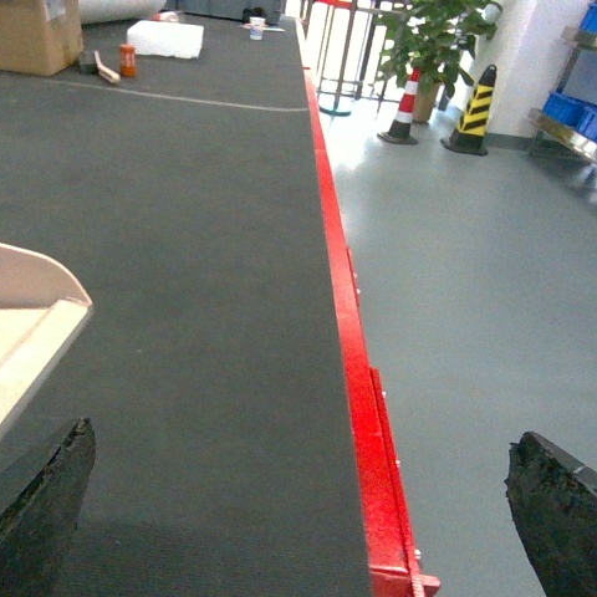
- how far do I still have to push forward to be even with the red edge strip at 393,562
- About 5.9 inches.
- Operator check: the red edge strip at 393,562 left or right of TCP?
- Right.
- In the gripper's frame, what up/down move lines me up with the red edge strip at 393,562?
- Down: 10.9 inches.
